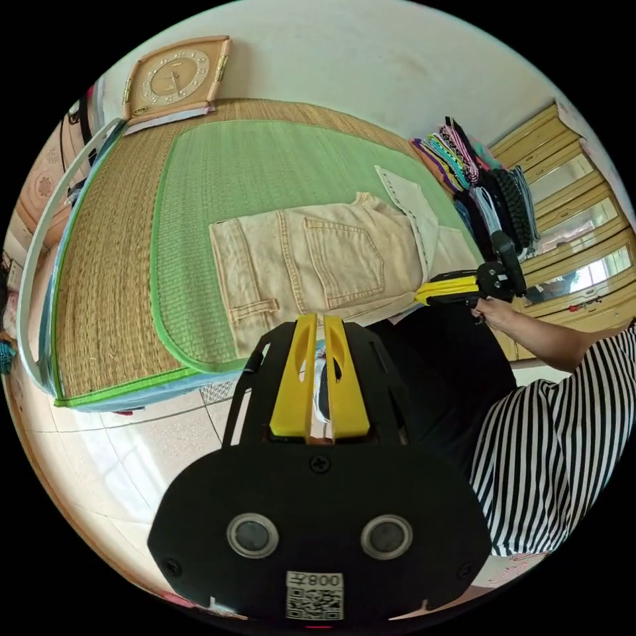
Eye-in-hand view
The extra depth of point (405, 197) over point (273, 283) is 25 cm.
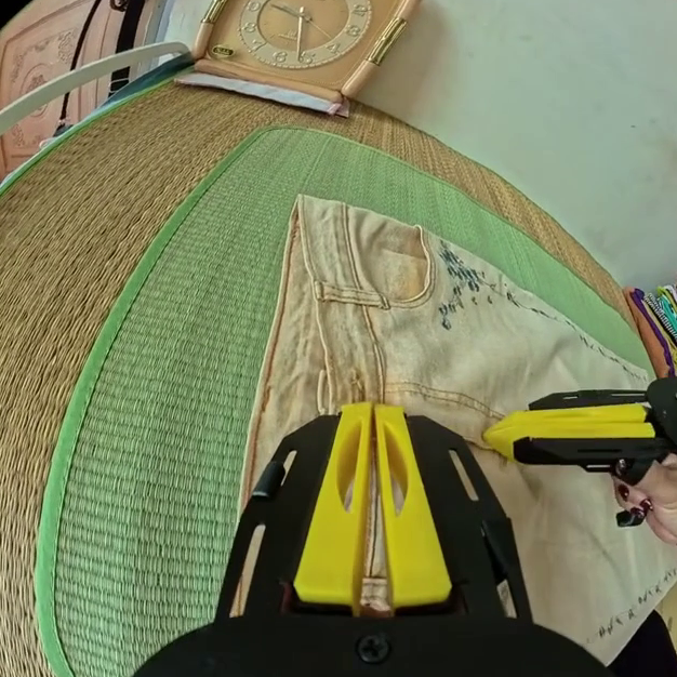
The extra depth of point (212, 360) over point (181, 461) is 5 cm.
